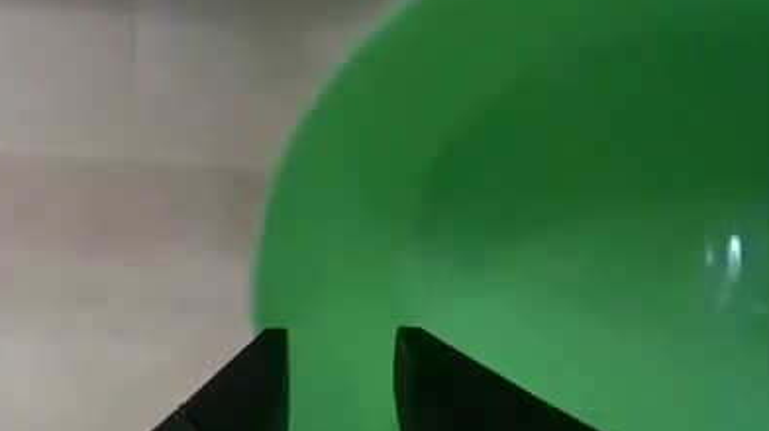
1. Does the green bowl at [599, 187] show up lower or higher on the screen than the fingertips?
Higher
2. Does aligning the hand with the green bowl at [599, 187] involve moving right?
Yes
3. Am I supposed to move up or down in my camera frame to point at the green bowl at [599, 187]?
Up
